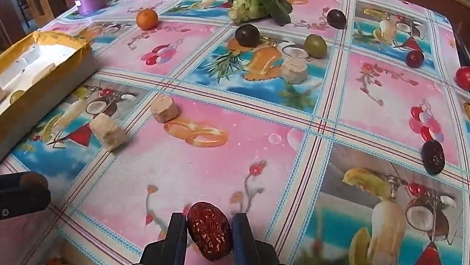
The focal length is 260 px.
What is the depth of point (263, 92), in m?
0.223
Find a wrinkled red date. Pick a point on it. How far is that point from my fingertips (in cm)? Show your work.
Where the fingertips would meet: pixel (208, 225), depth: about 12.9 cm
Wrinkled red date: pixel (209, 231), depth: about 11.7 cm
Ahead = object depth - fingertip depth = 11.7 - 12.9 = -1.2 cm
Right of the fingertips: about 0.0 cm
Down from the fingertips: about 0.0 cm
Straight-line distance = sqrt(ahead^2 + right^2 + down^2) = sqrt((-1.2)^2 + 0.0^2 + 0.0^2) = 1.2 cm
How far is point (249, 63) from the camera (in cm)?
25.5
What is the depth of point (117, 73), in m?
0.276
